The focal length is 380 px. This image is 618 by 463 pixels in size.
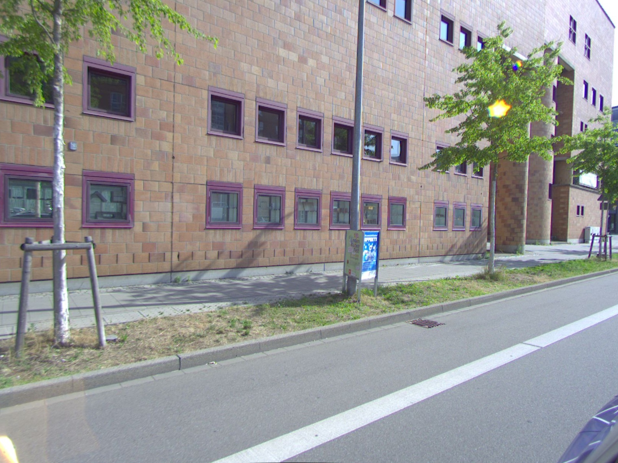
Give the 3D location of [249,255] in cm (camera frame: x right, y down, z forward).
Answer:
(-142, 55, 905)

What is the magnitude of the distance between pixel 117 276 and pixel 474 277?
8.58 m

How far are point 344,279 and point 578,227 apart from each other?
31.8 meters

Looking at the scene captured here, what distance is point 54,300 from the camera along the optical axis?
5960 mm

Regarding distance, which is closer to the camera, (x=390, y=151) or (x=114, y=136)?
(x=114, y=136)

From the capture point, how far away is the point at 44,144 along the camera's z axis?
6.47 m

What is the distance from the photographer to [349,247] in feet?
24.9

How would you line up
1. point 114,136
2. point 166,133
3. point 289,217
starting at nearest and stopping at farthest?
1. point 114,136
2. point 166,133
3. point 289,217

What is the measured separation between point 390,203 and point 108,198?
8020 mm

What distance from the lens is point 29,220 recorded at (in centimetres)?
640

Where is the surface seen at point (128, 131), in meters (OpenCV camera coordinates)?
(-3.50, -1.87, 7.30)

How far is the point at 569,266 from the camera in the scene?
44.6 ft

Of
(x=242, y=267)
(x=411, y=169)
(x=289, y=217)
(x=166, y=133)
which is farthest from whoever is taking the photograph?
(x=411, y=169)

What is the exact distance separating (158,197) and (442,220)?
404 inches

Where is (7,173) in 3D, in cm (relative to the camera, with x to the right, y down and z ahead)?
(-503, -93, 623)

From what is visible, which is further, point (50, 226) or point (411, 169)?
point (411, 169)

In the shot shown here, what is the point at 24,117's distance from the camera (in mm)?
6259

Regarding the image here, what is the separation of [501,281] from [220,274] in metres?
7.11

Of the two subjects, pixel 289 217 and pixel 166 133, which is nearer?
pixel 166 133

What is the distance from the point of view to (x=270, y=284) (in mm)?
7981

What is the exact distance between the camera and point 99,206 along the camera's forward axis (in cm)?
729

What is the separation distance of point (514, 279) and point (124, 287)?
9.54m

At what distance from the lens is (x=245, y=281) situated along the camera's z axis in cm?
829
